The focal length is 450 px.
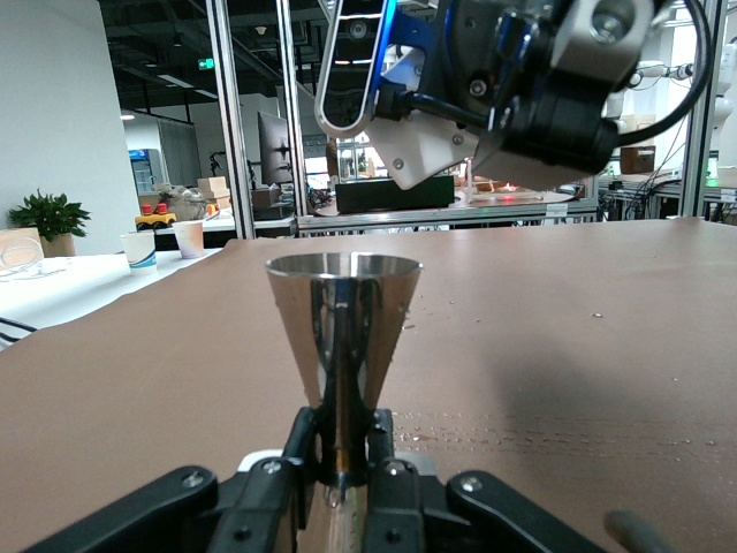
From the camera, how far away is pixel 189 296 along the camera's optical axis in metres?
0.695

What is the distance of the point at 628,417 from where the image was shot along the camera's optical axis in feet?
0.987

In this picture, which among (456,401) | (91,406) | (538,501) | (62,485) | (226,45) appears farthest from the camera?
(226,45)

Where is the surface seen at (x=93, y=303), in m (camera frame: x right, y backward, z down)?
(-0.455, -0.724, 0.036)

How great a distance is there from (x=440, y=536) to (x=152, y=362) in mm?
418

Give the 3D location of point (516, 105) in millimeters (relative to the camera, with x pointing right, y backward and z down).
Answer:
(62, -190, -75)

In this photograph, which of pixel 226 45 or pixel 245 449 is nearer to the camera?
pixel 245 449

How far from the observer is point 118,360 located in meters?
0.464

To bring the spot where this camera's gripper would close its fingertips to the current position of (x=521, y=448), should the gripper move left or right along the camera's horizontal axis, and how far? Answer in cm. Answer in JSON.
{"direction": "right", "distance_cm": 10.3}

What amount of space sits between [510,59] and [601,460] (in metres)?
0.226

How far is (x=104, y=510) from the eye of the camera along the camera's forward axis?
100 mm

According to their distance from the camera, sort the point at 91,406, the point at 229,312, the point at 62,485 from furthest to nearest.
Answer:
1. the point at 229,312
2. the point at 91,406
3. the point at 62,485

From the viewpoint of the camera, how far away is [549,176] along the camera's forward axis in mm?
204

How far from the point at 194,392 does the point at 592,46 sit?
0.368m

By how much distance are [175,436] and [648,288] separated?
0.574 m

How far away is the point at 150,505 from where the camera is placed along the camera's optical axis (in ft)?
0.332

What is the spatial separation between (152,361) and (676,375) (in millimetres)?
478

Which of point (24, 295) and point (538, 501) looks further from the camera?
point (24, 295)

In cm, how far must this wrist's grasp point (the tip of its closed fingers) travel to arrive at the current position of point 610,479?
17.0

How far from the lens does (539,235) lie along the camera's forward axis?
1.024 m

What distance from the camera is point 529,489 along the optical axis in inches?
9.58

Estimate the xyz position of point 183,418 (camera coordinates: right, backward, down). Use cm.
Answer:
(-14.4, -34.0, 10.5)

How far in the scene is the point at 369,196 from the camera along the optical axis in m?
1.805

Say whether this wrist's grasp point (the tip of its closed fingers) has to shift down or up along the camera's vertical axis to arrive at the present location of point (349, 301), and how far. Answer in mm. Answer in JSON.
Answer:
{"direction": "up", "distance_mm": 57}

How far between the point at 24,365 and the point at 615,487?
1.783ft

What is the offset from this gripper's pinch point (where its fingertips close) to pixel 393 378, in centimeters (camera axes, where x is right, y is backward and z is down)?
(2.9, -21.9, 2.1)

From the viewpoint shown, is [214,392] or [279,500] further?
[214,392]
